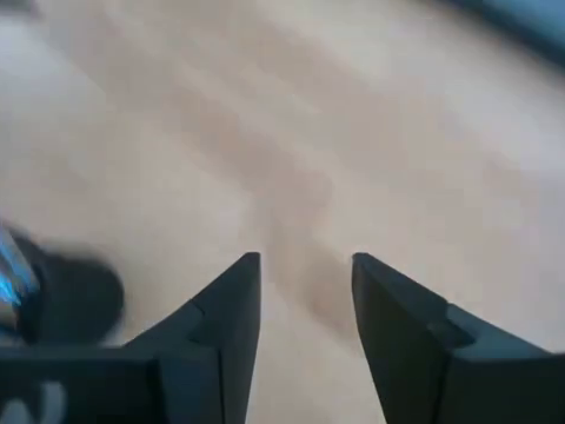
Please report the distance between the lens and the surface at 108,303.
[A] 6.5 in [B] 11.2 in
[B] 11.2 in
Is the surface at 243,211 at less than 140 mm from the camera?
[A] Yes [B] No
[B] No
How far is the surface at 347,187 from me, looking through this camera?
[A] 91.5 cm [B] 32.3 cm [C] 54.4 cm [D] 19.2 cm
[B] 32.3 cm
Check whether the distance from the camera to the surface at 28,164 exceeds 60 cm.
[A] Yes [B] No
[B] No
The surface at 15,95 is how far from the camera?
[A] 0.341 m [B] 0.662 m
[A] 0.341 m
